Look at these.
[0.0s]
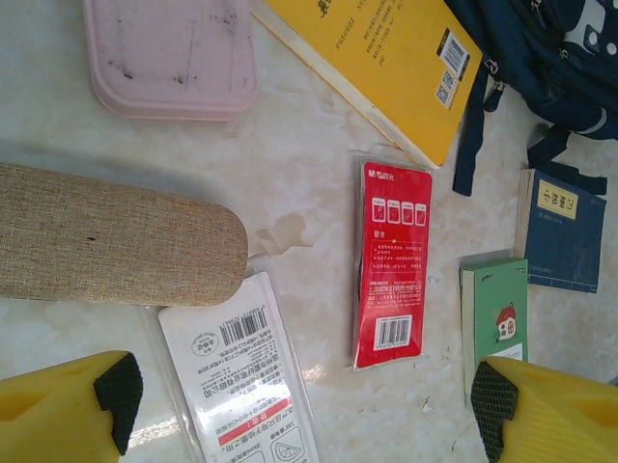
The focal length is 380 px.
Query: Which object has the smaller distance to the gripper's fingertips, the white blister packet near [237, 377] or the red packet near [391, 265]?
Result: white blister packet
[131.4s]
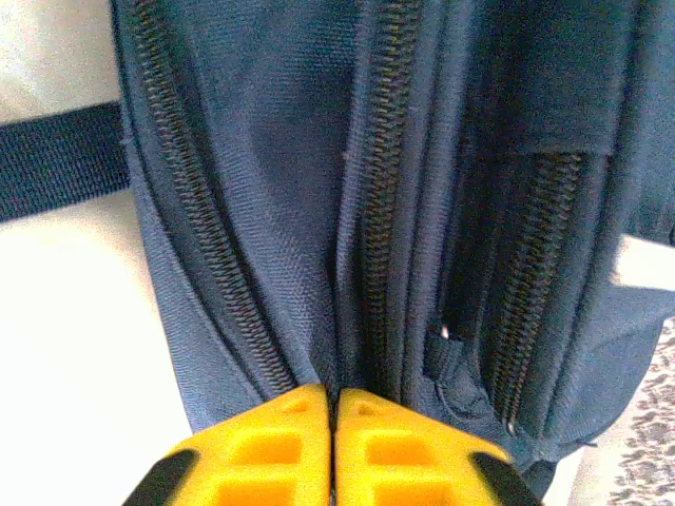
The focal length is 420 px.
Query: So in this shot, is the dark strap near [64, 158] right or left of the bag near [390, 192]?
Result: left
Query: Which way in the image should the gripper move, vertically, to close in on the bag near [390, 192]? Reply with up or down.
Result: up
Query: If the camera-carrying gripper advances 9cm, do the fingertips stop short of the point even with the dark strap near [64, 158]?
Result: no
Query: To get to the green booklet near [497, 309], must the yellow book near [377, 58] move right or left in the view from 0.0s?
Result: right
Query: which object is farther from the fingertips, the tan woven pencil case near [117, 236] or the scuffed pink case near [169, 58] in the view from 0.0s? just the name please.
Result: scuffed pink case
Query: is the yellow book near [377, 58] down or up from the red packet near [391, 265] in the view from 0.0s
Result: up
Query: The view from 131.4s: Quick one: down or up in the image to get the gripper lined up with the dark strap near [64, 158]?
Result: up
